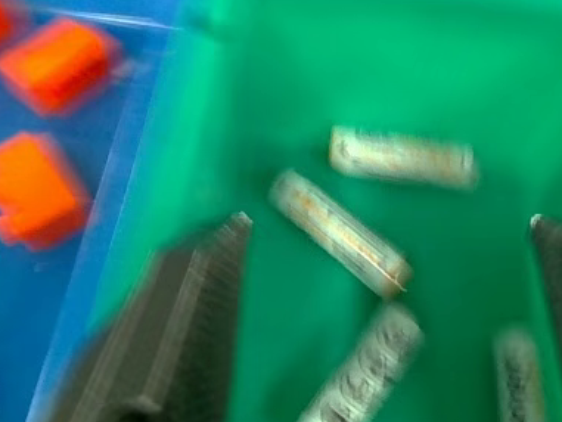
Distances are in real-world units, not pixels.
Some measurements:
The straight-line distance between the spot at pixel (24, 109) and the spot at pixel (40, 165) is 4 cm.
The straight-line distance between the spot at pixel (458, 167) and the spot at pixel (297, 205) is 6 cm.
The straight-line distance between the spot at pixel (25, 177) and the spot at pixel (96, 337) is 14 cm.
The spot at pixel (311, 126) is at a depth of 21 cm.
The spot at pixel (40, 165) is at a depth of 19 cm.
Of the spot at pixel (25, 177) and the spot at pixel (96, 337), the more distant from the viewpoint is the spot at pixel (25, 177).
